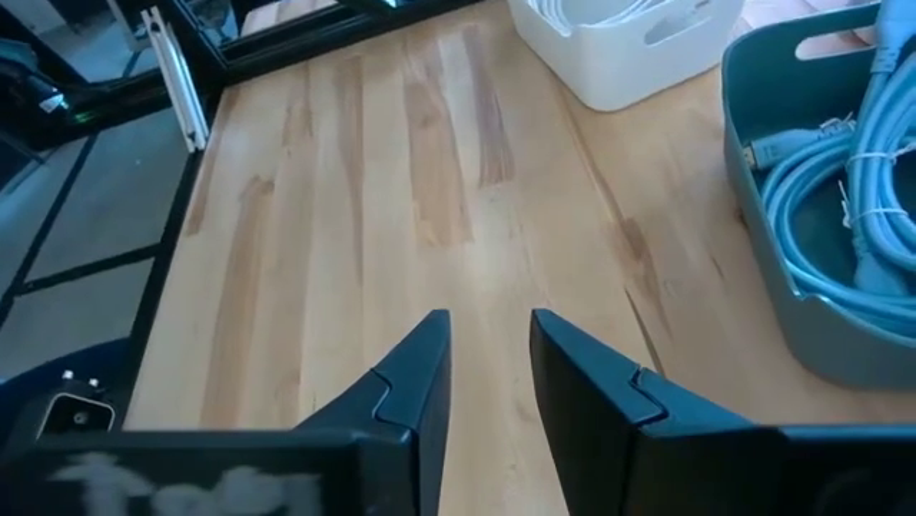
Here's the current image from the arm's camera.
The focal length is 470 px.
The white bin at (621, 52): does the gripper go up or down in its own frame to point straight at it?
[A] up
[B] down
[A]
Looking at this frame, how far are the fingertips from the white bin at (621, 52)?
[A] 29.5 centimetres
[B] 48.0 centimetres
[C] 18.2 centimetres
[A]
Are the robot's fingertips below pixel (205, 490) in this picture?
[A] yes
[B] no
[B]
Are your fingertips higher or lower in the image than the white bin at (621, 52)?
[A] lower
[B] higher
[A]
